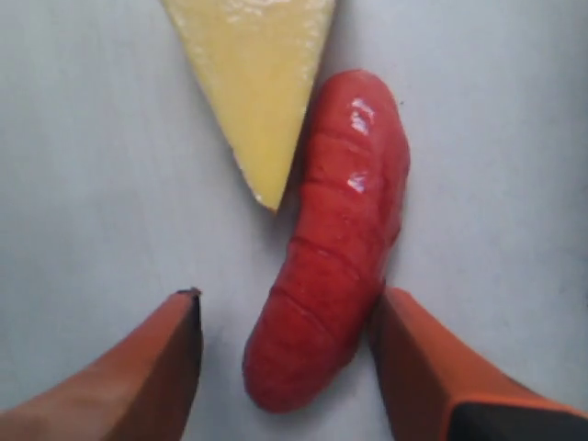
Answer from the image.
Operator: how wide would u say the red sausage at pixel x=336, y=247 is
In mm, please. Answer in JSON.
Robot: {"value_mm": 25}
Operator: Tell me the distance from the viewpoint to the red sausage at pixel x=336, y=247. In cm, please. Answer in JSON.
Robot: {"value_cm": 10.9}
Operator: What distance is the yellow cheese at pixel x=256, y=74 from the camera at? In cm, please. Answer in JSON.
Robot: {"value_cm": 10.1}
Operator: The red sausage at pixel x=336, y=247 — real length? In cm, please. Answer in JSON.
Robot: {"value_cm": 8.9}
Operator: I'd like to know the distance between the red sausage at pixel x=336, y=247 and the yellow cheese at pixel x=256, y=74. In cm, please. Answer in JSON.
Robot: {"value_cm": 4.4}
